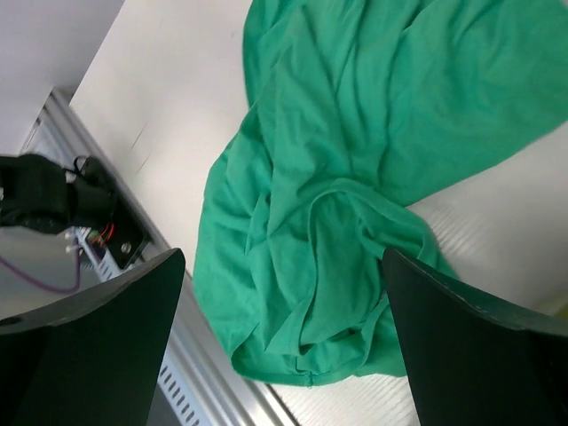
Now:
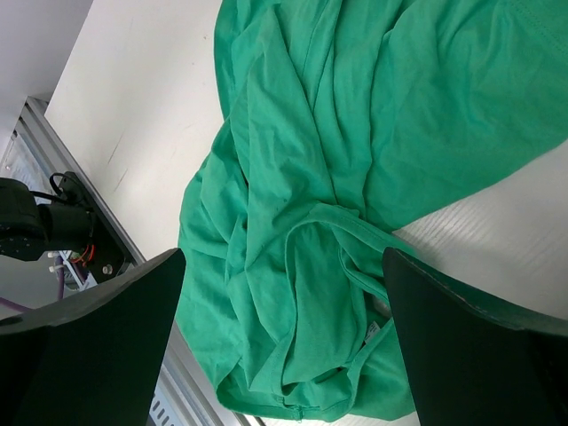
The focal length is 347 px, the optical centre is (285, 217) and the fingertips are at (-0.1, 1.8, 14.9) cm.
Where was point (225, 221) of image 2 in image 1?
[250, 195]
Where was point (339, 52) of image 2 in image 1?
[361, 46]
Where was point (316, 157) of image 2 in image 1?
[337, 138]
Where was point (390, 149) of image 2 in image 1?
[404, 132]
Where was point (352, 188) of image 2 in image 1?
[368, 167]
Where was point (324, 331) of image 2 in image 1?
[342, 290]
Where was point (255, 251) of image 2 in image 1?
[278, 220]
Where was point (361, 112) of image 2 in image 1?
[379, 98]
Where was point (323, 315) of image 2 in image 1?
[341, 276]
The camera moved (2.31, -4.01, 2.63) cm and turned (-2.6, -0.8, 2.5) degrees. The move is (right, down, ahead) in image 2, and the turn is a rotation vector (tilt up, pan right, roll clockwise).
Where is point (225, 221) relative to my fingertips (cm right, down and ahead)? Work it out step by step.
In image 1: (250, 195)
Lens distortion: small
With the camera's turn undone = (250, 195) rotated by (2.6, 0.8, -2.5) degrees = (253, 181)
Disparity in y = 181 - 221 = -40 px
Pixels from centre = 181 - 217 = -36 px
Depth = (focal length × move down - pixels from centre × move ahead) / disparity = (347 × (-4.01) - (-36) × 2.63) / (-40) = (-1391.47 - (-94.68)) / (-40) = -1296.79 / (-40) = 32.4 cm
Right of the camera = (x - centre x) × depth / focal length = (225 - 285) × 32.4 / 347 = -5.6 cm
Down from the camera = (y - centre y) × depth / focal length = (221 - 217) × 32.4 / 347 = 0.4 cm
From the fingertips = (right, down, depth) - fingertips = (-5.6, 0.4, 32.4) - (-0.1, 1.8, 14.9) = (-5.5, -1.4, 17.5) cm
Is that point where the fingertips would close? no
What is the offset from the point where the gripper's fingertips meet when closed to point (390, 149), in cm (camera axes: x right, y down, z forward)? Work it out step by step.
In image 1: (404, 132)
Lens distortion: small
With the camera's turn undone = (404, 132) rotated by (2.6, 0.8, -2.5) degrees = (407, 109)
Disparity in y = 109 - 149 = -40 px
Pixels from centre = 109 - 217 = -108 px
Depth = (focal length × move down - pixels from centre × move ahead) / disparity = (347 × (-4.01) - (-108) × 2.63) / (-40) = (-1391.47 - (-284.04)) / (-40) = -1107.43 / (-40) = 27.7 cm
Right of the camera = (x - centre x) × depth / focal length = (390 - 285) × 27.7 / 347 = 8.4 cm
Down from the camera = (y - centre y) × depth / focal length = (149 - 217) × 27.7 / 347 = -5.4 cm
From the fingertips = (right, down, depth) - fingertips = (8.4, -5.4, 27.7) - (-0.1, 1.8, 14.9) = (8.5, -7.2, 12.8) cm
Is that point where the fingertips would close? no
